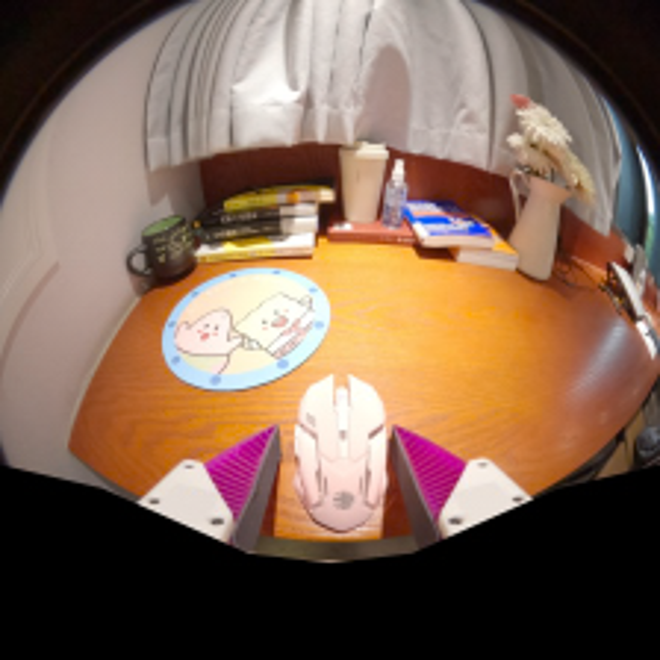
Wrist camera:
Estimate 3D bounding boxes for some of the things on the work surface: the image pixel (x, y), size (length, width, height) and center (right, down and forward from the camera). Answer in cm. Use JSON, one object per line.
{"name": "pink computer mouse", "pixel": [340, 434], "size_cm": [12.2, 6.5, 4.1], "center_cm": [0.7, 8.8, 17.4]}

